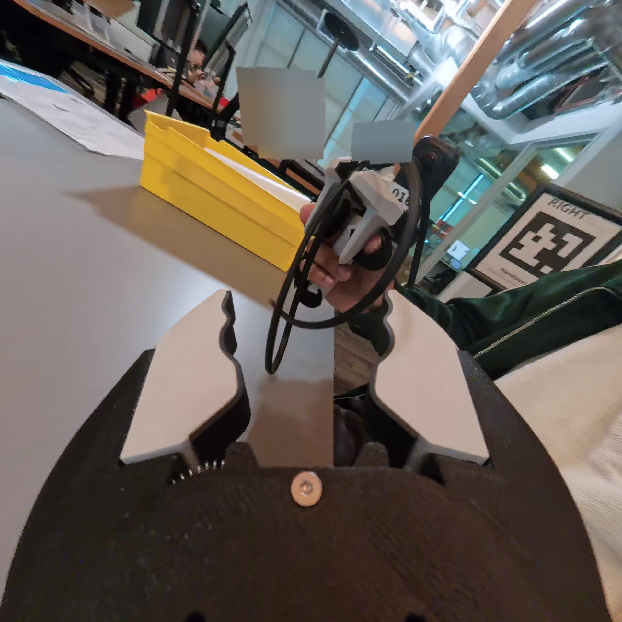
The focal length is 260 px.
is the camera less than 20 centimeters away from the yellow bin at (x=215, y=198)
no
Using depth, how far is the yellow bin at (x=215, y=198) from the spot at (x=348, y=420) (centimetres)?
39
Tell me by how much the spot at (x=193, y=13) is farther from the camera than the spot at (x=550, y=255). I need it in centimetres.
16
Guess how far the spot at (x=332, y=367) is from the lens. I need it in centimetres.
32
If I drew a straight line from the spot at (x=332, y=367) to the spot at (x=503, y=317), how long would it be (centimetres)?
24
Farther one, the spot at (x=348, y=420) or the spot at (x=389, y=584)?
spot at (x=348, y=420)
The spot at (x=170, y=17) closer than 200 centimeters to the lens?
yes
